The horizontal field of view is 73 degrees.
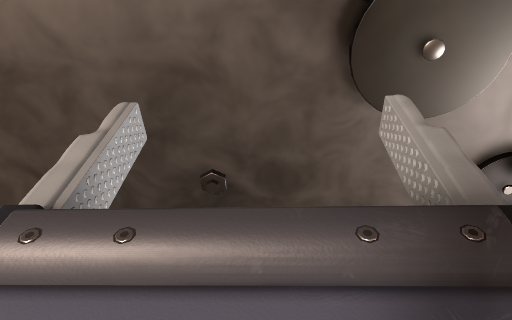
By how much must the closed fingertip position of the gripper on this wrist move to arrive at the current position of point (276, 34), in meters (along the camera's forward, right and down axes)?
(0.147, 0.016, -0.092)

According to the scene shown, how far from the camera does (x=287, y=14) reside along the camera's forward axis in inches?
11.82

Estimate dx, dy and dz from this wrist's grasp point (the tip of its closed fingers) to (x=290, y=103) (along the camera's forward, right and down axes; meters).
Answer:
(0.186, 0.033, -0.037)

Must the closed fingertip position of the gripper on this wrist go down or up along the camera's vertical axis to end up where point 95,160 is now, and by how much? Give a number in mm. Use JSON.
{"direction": "down", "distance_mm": 20}

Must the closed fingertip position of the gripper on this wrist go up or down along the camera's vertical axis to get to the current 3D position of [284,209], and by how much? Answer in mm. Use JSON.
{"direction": "down", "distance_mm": 31}

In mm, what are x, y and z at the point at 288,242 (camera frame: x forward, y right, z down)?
(70, 7, 17)

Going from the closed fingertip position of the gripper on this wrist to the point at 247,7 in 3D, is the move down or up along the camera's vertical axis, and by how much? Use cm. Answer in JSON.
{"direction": "up", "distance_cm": 11.1}

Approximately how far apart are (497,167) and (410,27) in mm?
193

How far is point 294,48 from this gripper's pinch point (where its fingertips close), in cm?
17.8

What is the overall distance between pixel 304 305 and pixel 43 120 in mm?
396

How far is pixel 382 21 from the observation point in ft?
0.955

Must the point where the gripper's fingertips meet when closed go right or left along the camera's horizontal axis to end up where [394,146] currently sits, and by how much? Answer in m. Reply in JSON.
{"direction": "right", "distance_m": 0.055}

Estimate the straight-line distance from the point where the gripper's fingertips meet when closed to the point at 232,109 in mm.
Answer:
196

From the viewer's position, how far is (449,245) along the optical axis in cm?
6.7

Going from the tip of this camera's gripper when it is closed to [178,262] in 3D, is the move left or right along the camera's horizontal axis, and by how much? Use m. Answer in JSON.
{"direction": "left", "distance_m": 0.017}

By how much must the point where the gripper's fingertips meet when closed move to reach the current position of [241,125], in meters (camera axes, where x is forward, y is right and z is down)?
(0.202, -0.017, -0.016)

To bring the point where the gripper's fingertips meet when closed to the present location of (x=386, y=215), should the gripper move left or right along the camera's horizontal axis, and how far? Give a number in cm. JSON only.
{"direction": "right", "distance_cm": 2.6}

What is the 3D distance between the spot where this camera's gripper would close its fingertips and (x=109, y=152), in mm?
67

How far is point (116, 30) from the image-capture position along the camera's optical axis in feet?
1.028

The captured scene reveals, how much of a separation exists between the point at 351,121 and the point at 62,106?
0.299 m
